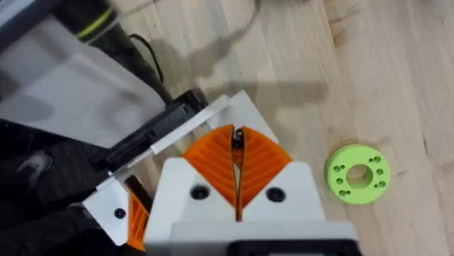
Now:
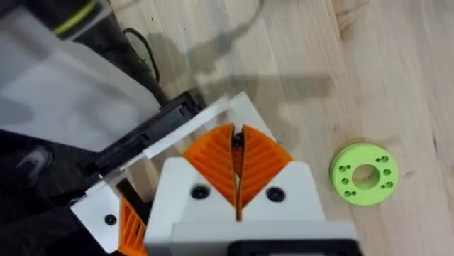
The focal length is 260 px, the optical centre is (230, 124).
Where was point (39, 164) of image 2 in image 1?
[39, 168]
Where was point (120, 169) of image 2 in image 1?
[127, 166]
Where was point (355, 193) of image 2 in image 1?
[349, 192]
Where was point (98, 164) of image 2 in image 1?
[109, 160]
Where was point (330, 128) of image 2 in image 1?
[325, 130]
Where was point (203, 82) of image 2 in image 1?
[203, 85]
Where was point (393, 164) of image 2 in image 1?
[385, 164]
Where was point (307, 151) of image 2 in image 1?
[303, 152]
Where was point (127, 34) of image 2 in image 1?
[132, 39]
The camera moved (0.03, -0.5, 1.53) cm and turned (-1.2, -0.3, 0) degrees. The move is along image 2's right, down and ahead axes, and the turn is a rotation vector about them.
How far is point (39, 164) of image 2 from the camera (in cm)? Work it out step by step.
Same point in image 1: (39, 168)
Lens distortion: small
Without the rotation = (39, 168) rotated by (1.2, 0.3, 0) degrees = (42, 162)
Shift in x = 42 − 39 = 3 px, too small to triangulate
Depth ≈ 134.8 cm
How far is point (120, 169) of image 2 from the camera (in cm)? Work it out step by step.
Same point in image 1: (127, 166)
Lens distortion: small
Without the rotation = (127, 166) rotated by (1.2, 0.3, 0) degrees = (129, 160)
Shift in x = 129 − 120 = 9 px, too small to triangulate
Depth ≈ 21.8 cm
